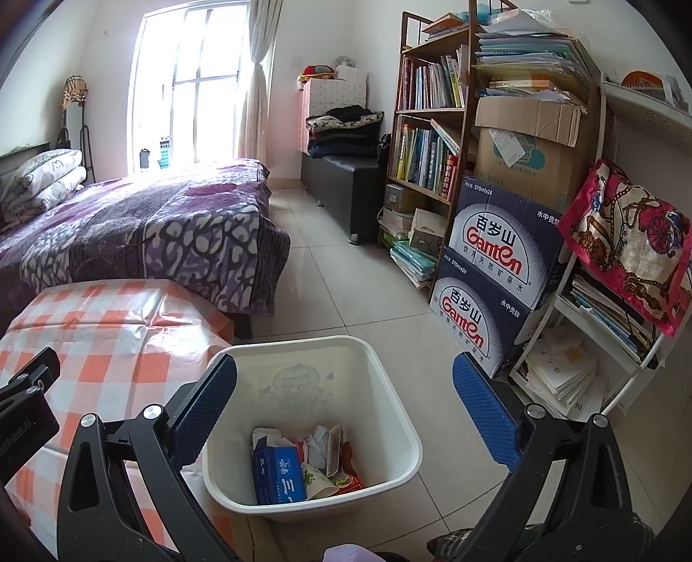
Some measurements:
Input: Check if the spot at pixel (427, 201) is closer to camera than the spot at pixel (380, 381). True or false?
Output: false
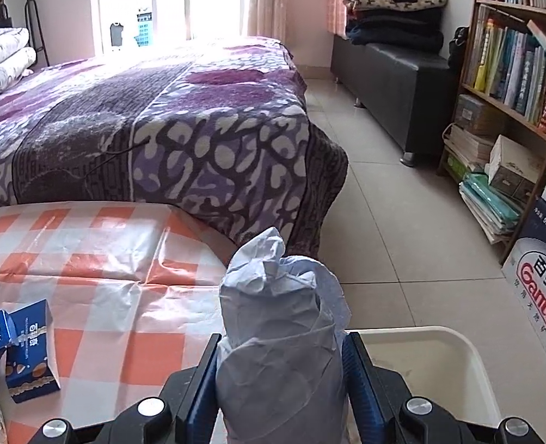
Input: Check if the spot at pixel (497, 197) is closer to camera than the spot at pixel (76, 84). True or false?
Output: true
